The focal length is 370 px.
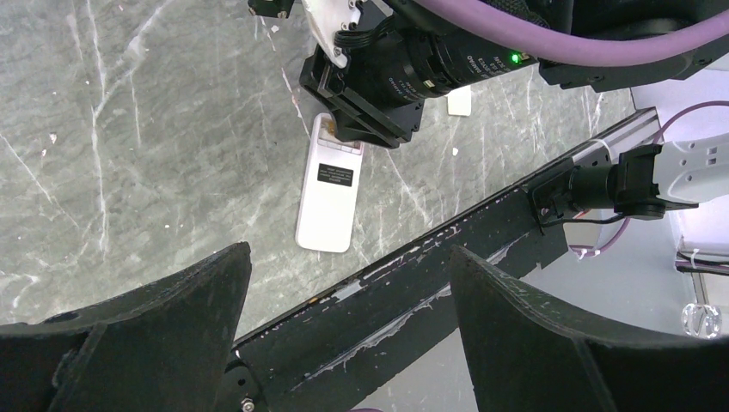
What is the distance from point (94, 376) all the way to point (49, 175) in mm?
286

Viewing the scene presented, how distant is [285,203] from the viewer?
0.357m

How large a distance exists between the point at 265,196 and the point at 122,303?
267 millimetres

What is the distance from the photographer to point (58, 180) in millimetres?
276

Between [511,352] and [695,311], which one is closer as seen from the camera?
[511,352]

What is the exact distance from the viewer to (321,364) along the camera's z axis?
0.369m

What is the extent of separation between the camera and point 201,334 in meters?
0.105

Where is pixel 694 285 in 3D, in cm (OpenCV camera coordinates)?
(66.5, 15.5, 73.8)

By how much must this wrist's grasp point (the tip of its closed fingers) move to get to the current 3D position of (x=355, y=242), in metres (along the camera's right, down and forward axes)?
(-0.002, 0.018, 0.241)

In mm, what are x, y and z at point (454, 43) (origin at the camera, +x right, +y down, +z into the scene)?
(50, -92, 205)

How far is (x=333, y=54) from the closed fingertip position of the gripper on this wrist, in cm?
14.4

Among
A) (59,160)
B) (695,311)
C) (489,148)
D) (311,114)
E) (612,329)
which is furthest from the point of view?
(695,311)

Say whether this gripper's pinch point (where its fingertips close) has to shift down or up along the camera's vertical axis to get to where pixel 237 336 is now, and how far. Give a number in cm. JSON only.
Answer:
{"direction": "down", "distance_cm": 9.9}

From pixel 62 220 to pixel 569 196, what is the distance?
58.5 centimetres

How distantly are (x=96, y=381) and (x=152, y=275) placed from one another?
272 mm

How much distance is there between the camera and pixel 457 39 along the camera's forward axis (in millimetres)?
203

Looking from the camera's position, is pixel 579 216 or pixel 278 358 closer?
pixel 278 358

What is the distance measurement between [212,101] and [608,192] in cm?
48.9

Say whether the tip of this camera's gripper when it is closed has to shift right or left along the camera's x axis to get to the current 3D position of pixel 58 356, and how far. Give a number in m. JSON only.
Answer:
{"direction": "left", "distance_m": 0.041}

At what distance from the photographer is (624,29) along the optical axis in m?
0.154

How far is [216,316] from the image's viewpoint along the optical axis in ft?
0.377

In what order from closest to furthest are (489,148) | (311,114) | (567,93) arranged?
(311,114), (489,148), (567,93)

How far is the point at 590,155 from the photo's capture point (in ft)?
1.869

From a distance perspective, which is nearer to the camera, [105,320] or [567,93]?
[105,320]

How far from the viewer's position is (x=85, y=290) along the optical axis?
0.283 m

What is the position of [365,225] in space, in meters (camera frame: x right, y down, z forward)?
(0.002, 0.018, 0.396)

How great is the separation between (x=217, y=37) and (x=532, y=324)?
351 mm
